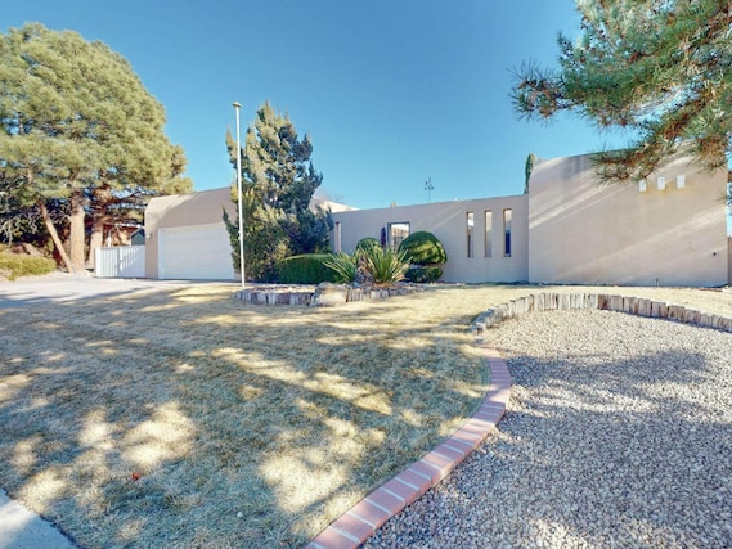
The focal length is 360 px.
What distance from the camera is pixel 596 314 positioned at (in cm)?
503

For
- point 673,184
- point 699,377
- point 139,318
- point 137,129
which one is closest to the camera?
point 699,377

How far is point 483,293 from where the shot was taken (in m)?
6.98

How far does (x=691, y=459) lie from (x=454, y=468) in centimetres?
134

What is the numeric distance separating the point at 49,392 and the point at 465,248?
1060 cm

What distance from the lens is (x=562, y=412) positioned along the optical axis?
2.58m

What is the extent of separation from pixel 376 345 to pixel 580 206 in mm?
8683

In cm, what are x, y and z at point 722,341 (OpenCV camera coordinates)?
(397, 74, 378)

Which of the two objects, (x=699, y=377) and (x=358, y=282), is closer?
(x=699, y=377)

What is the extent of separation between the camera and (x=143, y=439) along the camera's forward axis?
242 centimetres

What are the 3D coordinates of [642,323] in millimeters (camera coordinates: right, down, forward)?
(3660, 647, 4547)

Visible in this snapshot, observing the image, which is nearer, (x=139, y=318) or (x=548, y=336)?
(x=548, y=336)

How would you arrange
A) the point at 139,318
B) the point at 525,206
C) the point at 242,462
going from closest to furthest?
1. the point at 242,462
2. the point at 139,318
3. the point at 525,206

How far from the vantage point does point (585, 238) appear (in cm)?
971

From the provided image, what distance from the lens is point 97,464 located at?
85.1 inches

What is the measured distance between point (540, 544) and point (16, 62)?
76.3 feet

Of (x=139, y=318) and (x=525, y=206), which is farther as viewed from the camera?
(x=525, y=206)

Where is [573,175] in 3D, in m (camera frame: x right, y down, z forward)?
(5.85, -2.78, 9.80)

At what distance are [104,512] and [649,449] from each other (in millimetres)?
2950

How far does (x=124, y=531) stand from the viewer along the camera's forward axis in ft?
5.40

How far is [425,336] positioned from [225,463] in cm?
259

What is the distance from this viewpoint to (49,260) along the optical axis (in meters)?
16.3

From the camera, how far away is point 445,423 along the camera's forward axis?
2462 millimetres
